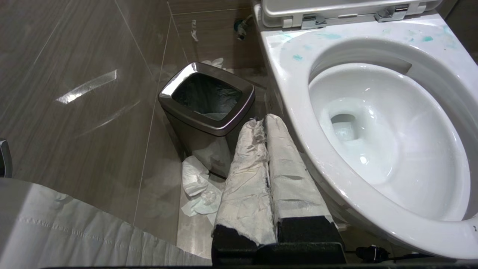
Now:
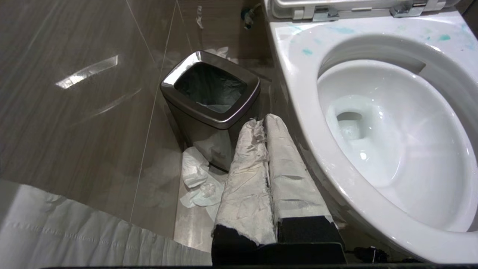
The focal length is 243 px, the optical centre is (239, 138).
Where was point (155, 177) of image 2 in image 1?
[155, 186]
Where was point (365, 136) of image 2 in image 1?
[359, 137]
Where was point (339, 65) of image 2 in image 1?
[329, 69]
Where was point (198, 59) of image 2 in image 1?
[194, 70]
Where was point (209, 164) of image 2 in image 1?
[209, 172]
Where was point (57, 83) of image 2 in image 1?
[61, 97]
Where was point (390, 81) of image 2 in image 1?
[379, 82]
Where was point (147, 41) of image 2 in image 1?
[144, 54]
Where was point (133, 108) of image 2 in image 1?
[132, 119]
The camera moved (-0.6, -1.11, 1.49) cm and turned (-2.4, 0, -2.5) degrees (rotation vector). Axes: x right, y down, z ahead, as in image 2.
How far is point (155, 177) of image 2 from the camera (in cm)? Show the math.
Same point in image 1: (155, 186)
Lens distortion: small
With the camera's turn undone = (155, 186) rotated by (2.4, 0, 2.5) degrees = (154, 172)
Disparity in y = 172 - 177 = -5 px, too small to triangulate
Depth ≈ 59.4 cm
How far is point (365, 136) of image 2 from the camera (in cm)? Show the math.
Same point in image 1: (359, 137)
Lens distortion: small
With the camera's turn undone = (359, 137) rotated by (2.4, 0, 2.5) degrees = (359, 132)
Disparity in x = 359 - 365 = -6 px, too small to triangulate
Depth ≈ 58.4 cm
